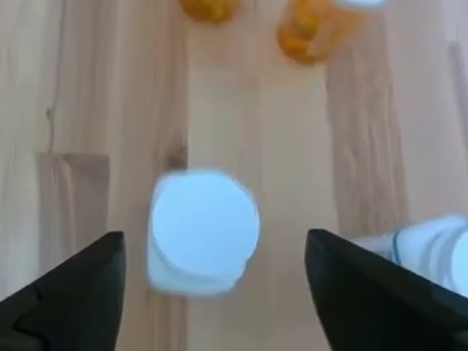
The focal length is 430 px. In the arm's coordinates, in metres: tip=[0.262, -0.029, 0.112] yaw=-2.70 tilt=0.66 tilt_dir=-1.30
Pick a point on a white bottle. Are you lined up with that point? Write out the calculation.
White bottle: at (203, 213)
Going straight down, the gripper lands at: (191, 264)
Offset right in the picture ≈ 0.004 m
Offset up in the picture ≈ 0.018 m
Picture right, in the arm's axes = (cos(yaw), sin(yaw)) = (cos(-2.70), sin(-2.70)) = (-0.904, -0.427)
Picture up, in the arm's axes = (-sin(yaw), cos(yaw)) = (0.427, -0.904)
Move = offset right × picture right + offset up × picture up = 0.004 × (-0.904, -0.427) + 0.018 × (0.427, -0.904) = (0.004, -0.018) m
New position = tip + move = (0.262, -0.029) + (0.004, -0.018) = (0.266, -0.047) m
Length of the move = √(0.004² + (-0.018)²) = 0.018 m
Lined up (within 0.02 m)? 0.018 < 0.02, so yes
